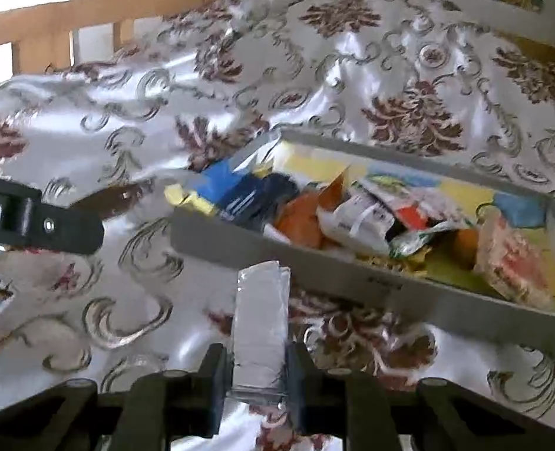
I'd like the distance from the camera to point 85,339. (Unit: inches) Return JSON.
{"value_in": 9.1}
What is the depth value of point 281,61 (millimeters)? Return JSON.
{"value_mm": 715}
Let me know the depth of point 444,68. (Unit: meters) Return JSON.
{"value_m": 0.706}
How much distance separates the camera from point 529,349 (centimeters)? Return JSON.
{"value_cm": 27.2}
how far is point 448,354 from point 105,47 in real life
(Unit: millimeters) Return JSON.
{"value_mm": 804}
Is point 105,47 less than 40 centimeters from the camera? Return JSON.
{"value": false}
